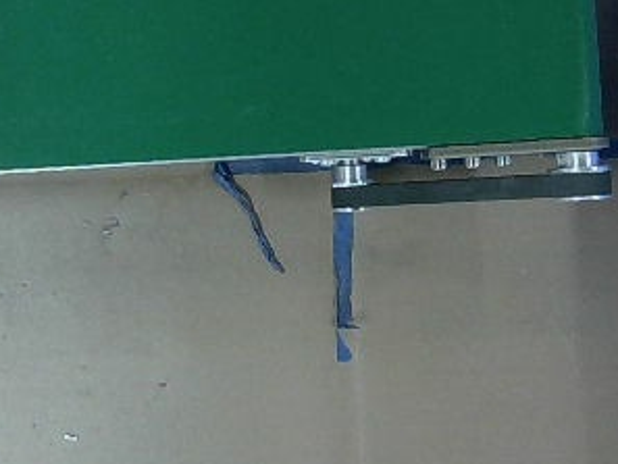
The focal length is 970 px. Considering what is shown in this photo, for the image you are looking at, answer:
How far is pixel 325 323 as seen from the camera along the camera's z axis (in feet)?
1.620

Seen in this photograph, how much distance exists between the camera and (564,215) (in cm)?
49.3

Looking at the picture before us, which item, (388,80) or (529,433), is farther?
(529,433)

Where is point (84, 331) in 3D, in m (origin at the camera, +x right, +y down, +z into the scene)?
(-0.113, 0.050, 0.491)

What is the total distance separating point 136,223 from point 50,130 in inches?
3.49

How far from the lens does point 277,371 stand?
0.495 metres

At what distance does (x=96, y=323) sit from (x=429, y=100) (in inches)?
8.01

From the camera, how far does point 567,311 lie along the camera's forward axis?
49.6 centimetres

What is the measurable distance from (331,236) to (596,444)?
0.560ft

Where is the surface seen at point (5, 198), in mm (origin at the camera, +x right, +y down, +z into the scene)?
(-153, -17, 486)

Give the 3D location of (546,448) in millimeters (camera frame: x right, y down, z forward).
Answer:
(120, 109, 500)

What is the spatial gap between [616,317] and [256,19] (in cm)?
23.9

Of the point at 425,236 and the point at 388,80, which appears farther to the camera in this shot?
the point at 425,236

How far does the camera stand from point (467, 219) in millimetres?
492

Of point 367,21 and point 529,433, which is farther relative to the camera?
point 529,433

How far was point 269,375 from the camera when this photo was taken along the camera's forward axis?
0.495m

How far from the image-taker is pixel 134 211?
0.488 metres

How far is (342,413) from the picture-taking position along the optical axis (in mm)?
497

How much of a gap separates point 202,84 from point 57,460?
0.212m

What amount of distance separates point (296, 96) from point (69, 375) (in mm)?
190

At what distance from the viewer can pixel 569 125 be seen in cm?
41.7
